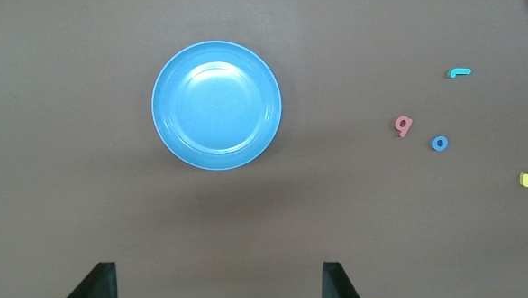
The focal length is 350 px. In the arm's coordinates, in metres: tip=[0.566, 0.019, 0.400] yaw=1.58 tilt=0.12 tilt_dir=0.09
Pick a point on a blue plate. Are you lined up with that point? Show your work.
Blue plate: pixel (216, 99)
Spot straight below the gripper: (233, 126)
Gap right in the picture ≈ -0.025 m
Gap up in the picture ≈ 0.041 m
Picture right, in the arm's axes = (cos(yaw), sin(yaw)) = (cos(1.58), sin(1.58)) = (-0.009, 1.000)
Picture up, in the arm's axes = (-sin(yaw), cos(yaw)) = (-1.000, -0.009)
Move = gap right × picture right + gap up × picture up = -0.025 × (-0.009, 1.000) + 0.041 × (-1.000, -0.009) = (-0.041, -0.025) m
New position = tip + move = (0.566, 0.019) + (-0.041, -0.025) = (0.525, -0.006) m
Distance to move = √((-0.041)² + (-0.025)²) = 0.048 m
Lined up (within 0.02 m)? 0.048 ≥ 0.02, so no
